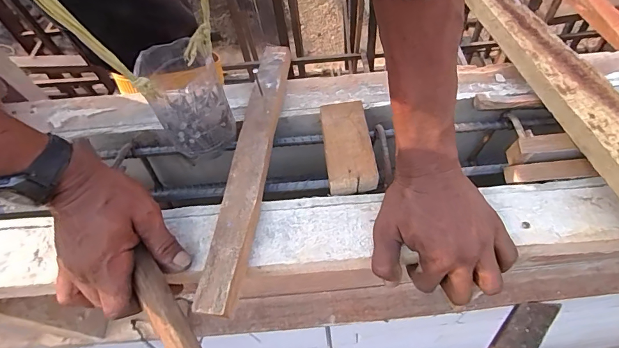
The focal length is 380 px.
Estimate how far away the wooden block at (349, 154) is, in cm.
41.2
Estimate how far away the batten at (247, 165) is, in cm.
39.8
